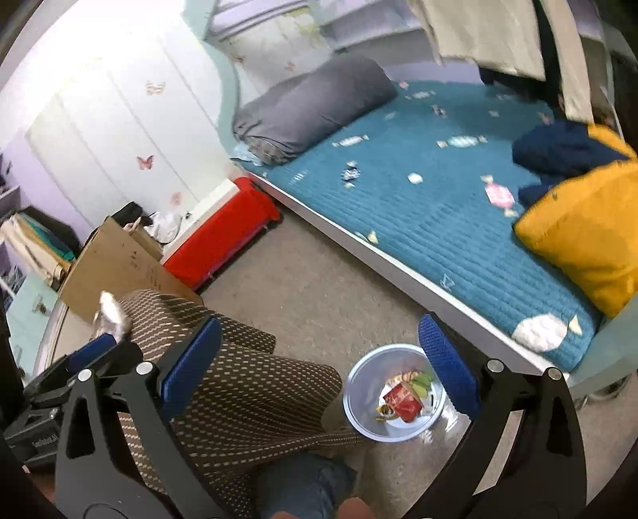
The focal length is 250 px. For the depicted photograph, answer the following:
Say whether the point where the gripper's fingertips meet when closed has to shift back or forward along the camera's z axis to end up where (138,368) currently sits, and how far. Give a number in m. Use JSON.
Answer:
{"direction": "back", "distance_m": 0.068}

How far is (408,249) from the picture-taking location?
515mm

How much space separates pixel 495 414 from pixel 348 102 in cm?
132.4

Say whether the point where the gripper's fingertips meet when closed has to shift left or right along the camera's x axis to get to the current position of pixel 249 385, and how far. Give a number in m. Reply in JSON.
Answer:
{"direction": "left", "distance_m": 0.097}

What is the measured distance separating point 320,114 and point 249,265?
38.11 inches

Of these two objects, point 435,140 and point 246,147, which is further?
point 246,147

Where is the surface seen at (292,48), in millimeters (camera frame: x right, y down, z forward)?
(-210, -1480, 1394)

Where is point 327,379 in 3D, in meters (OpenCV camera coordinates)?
(0.013, 0.264, 0.436)

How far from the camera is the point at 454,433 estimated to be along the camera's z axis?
503mm

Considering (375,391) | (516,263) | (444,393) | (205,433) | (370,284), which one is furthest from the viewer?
(370,284)

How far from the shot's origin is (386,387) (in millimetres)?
663

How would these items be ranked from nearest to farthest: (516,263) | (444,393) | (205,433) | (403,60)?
(205,433) → (516,263) → (444,393) → (403,60)

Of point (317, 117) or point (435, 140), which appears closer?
point (435, 140)

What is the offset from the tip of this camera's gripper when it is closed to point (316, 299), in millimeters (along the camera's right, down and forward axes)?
(-20, 203, 964)

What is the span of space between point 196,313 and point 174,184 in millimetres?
1434

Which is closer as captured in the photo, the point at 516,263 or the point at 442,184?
the point at 516,263

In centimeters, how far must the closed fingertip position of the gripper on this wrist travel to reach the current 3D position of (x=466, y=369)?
8.0

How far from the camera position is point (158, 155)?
1300mm

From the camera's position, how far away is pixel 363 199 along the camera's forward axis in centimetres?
70.5

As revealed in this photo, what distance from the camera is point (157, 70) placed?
3.329 ft

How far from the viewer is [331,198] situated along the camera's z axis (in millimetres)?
786

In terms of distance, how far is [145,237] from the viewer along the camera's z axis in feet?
4.031

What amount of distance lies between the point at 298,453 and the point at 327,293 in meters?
0.829

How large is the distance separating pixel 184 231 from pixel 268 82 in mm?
1184

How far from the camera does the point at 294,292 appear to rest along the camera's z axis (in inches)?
46.56

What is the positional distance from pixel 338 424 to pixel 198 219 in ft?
4.307

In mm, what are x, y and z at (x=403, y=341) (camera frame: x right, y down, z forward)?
(294, 338, 794)
